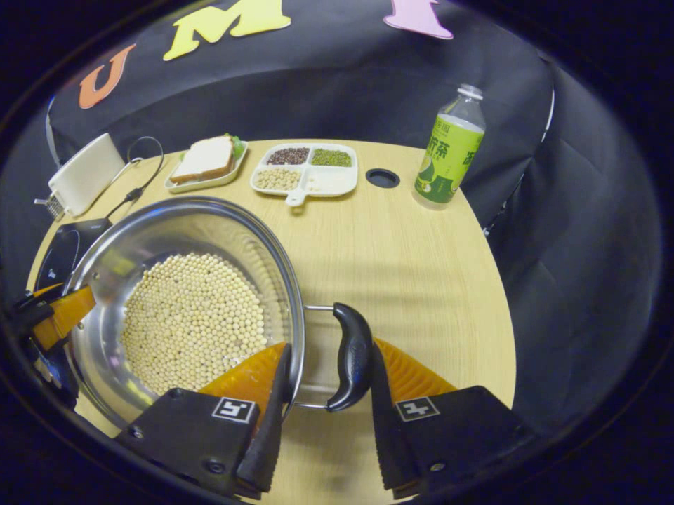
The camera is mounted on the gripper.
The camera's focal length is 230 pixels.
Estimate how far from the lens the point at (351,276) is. About 23.8 centimetres from the camera.
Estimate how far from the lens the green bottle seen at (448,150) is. About 22.5 centimetres from the camera.
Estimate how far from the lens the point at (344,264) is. About 24.6 centimetres from the camera.
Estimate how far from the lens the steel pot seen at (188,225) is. About 19.2 centimetres from the camera.
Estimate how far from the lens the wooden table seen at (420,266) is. About 25.1 centimetres from the camera.
